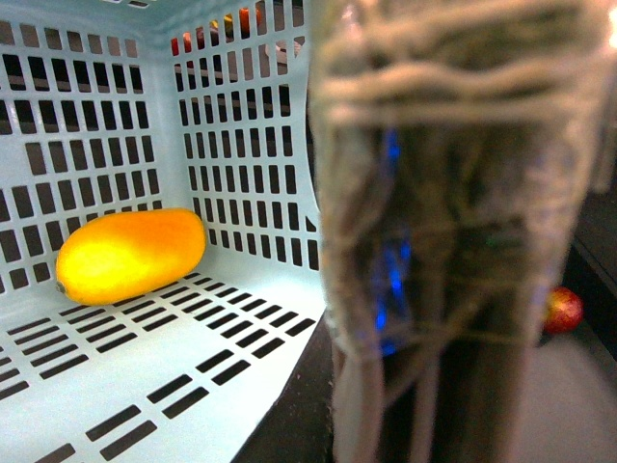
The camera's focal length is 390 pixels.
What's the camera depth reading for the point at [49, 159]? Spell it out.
Twenty-eight centimetres
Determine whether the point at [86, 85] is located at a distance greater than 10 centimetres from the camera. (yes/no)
Yes
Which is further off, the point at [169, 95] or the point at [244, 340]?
The point at [169, 95]
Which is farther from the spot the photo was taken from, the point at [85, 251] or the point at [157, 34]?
The point at [157, 34]
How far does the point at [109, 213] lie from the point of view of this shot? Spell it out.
Thirty-one centimetres
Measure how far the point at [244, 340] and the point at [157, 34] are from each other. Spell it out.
Twenty-five centimetres
